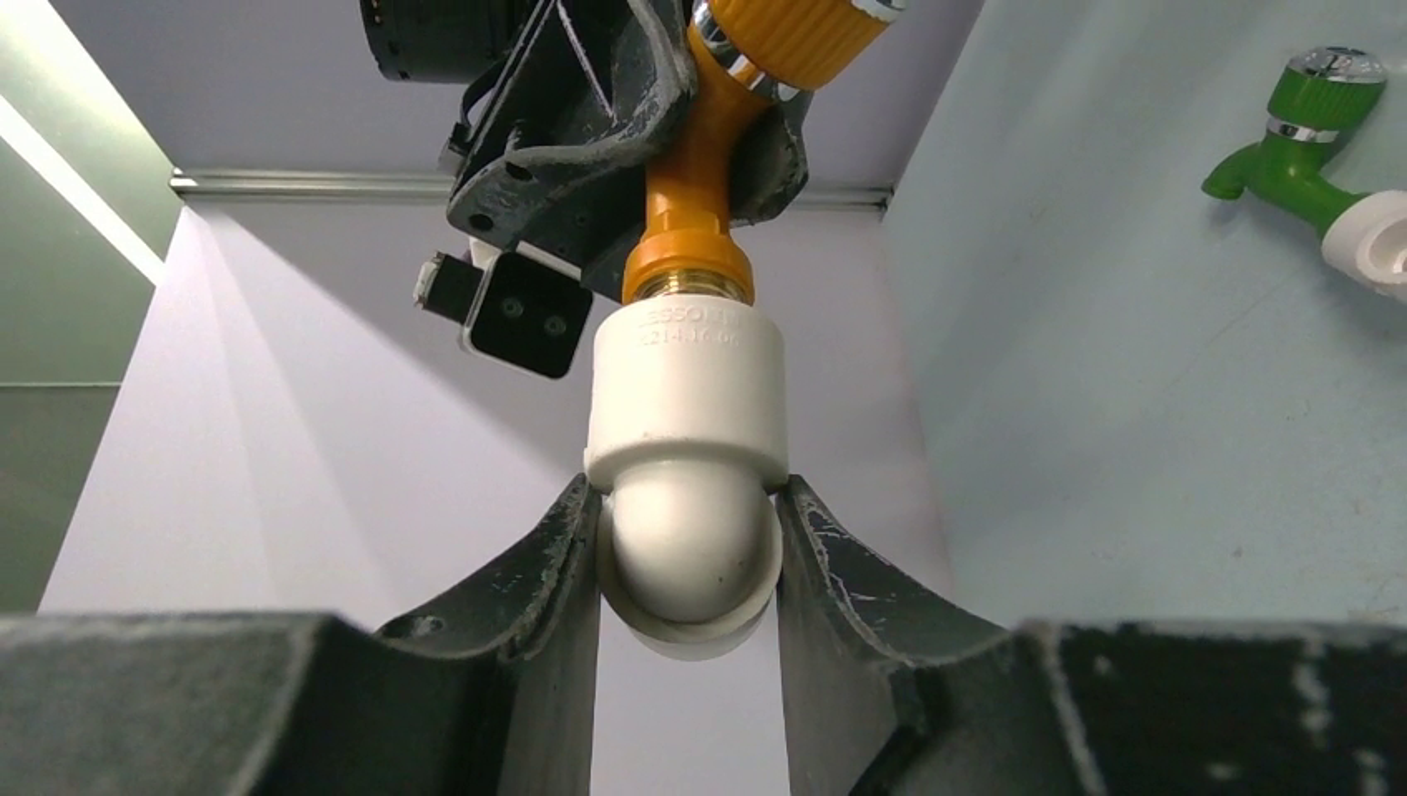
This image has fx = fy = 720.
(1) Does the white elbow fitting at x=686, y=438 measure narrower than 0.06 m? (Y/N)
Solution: Y.
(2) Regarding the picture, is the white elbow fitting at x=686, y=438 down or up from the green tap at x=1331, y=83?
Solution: Down.
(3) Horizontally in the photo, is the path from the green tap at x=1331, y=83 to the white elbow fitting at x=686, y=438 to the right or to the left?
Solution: Left.
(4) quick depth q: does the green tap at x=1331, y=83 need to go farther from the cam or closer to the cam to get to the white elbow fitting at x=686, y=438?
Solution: Closer.
